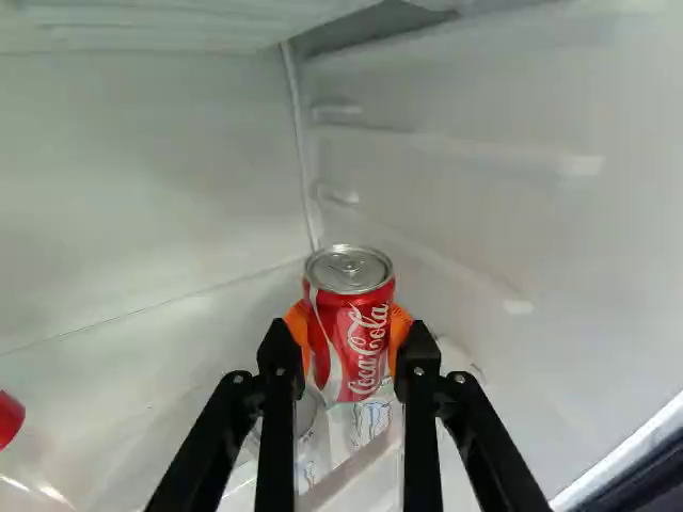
Q: What is the depth value of the surface at (172, 477) in inches? Digits only.
A: 3.2
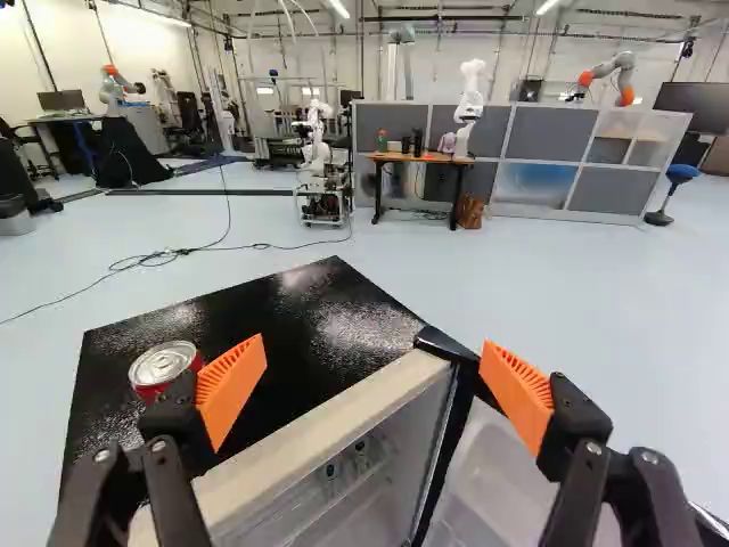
Q: What is the depth value of the fridge @ (308, 308) in inches? Digits only.
A: 19.6
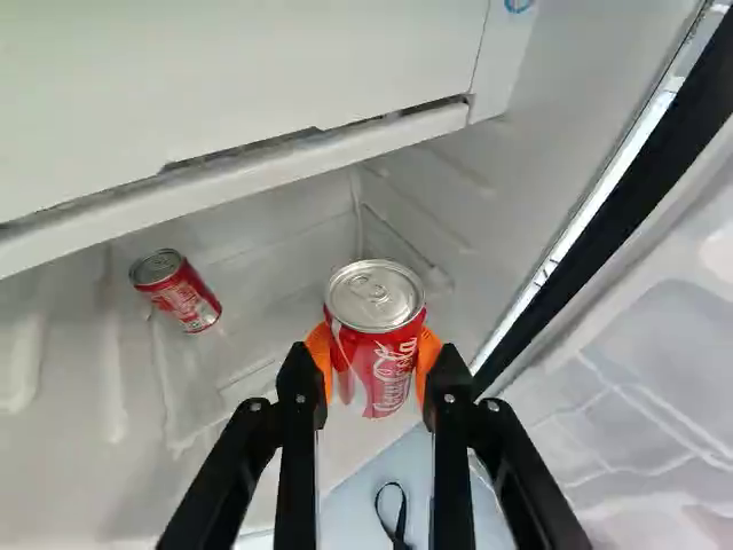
Q: What is the depth value of the surface at (454, 124) in inches? Digits only.
A: 8.5
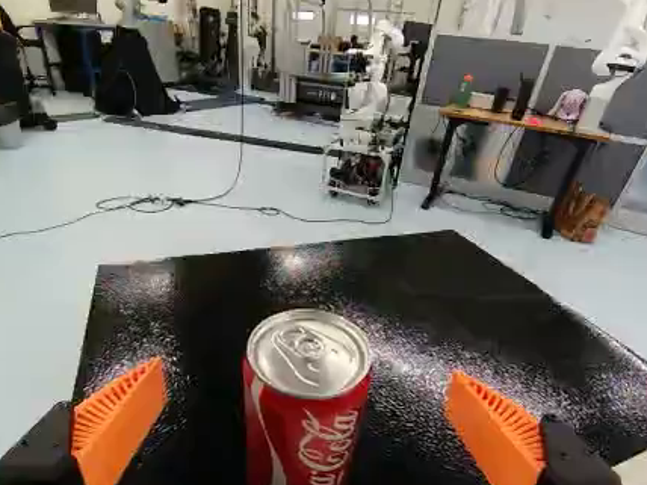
Q: What is the depth value of the surface at (15, 106) in inches? Digits only.
A: 131.0
